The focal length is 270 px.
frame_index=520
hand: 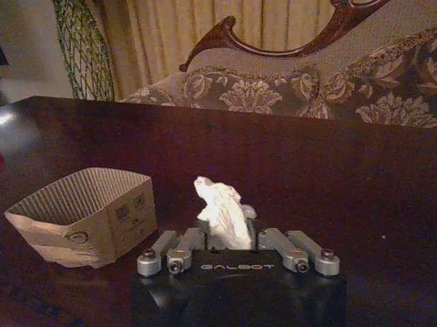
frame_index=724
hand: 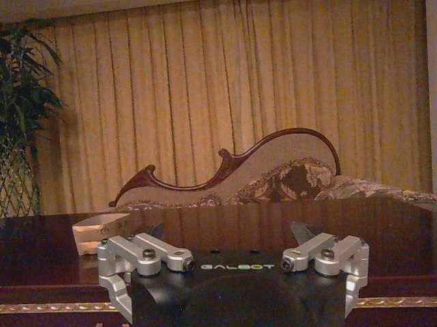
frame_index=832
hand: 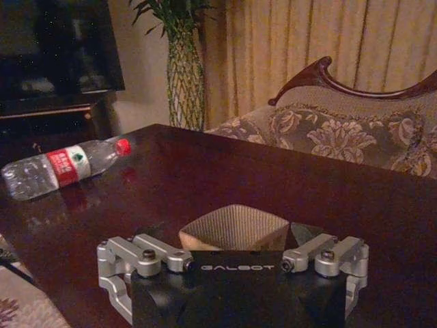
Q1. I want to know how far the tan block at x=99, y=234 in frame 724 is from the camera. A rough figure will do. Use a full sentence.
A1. The estimated depth of the tan block at x=99, y=234 in frame 724 from the camera is 0.5 meters.

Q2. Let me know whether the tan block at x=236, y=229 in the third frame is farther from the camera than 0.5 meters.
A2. no

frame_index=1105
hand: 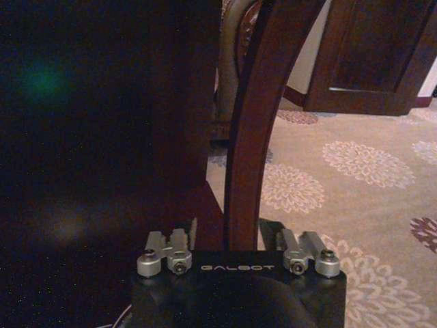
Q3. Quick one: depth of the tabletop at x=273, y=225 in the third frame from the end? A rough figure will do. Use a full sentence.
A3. The z-distance from the camera to the tabletop at x=273, y=225 in the third frame from the end is 0.6 meters.

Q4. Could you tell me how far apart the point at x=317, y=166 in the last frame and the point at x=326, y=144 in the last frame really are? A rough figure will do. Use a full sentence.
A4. The segment joining the point at x=317, y=166 in the last frame and the point at x=326, y=144 in the last frame has a length of 0.3 meters.

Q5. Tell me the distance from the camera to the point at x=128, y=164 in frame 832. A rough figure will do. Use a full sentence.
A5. Looking through the camera, the point at x=128, y=164 in frame 832 is about 0.5 meters away.

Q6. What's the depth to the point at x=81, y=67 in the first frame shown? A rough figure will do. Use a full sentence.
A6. In camera coordinates, the point at x=81, y=67 in the first frame shown has a depth of 1.9 meters.

